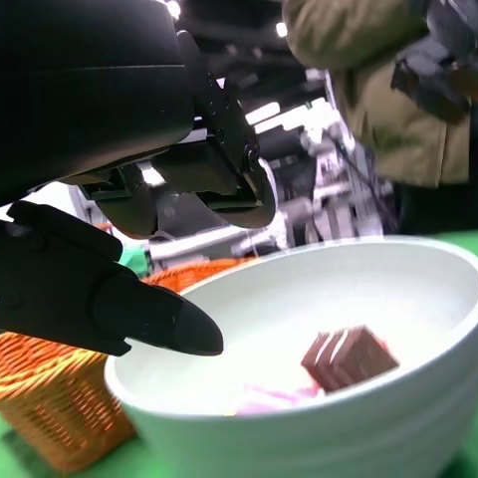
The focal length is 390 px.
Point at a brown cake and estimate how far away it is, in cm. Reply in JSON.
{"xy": [346, 358], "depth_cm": 19.7}
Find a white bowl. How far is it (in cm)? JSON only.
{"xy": [420, 293], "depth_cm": 24.8}
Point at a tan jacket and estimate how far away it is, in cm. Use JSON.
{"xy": [352, 39], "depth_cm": 71.0}
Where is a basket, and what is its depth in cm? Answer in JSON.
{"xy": [44, 385], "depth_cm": 23.3}
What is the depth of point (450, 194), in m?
0.740
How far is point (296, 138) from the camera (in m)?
2.239
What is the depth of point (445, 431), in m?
0.154
